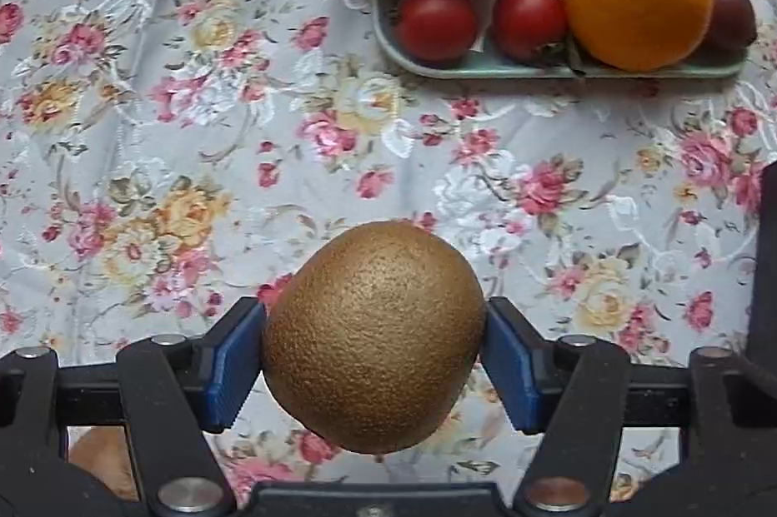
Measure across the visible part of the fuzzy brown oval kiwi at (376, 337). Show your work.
Actual span ~ 5.3 cm
Opposite edges: (297, 421), (459, 251)
Span in pixels = sqrt((459 - 297)**2 + (421 - 251)**2) = 235 px
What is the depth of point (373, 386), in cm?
12.1
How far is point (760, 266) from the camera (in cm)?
23.3
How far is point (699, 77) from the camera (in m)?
0.260
